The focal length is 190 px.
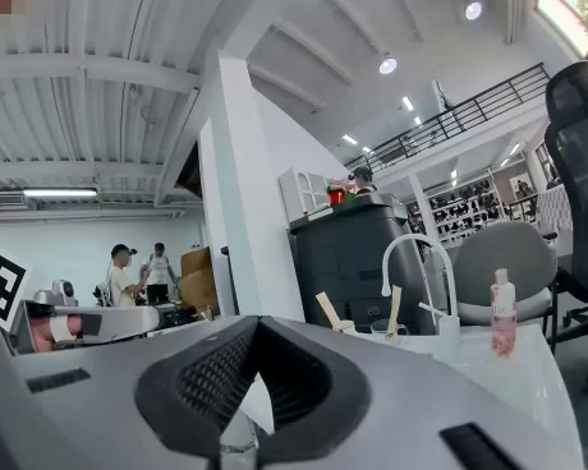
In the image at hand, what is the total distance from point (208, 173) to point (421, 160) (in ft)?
18.62

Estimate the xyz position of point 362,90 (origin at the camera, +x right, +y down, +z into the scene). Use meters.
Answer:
(2.275, -4.422, 5.033)

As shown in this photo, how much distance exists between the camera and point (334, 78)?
4922 millimetres

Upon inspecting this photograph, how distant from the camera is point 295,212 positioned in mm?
2299

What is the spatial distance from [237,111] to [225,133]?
6.63 inches

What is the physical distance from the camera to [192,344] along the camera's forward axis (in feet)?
0.23

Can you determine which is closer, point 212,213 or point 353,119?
point 212,213

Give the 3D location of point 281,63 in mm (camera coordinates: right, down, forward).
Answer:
(-170, -4622, 4100)

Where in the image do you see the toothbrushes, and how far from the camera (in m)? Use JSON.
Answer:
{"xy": [394, 312], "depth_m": 0.556}

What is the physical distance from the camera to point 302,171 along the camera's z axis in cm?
247.5

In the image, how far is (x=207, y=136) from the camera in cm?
188.2

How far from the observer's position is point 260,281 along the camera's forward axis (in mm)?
822

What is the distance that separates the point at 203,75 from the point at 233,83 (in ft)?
2.16

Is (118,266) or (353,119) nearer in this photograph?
(118,266)

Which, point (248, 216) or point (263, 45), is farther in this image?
point (263, 45)

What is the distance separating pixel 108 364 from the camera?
40 millimetres

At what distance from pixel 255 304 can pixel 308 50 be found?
5.94 m

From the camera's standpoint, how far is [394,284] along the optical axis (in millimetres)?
761
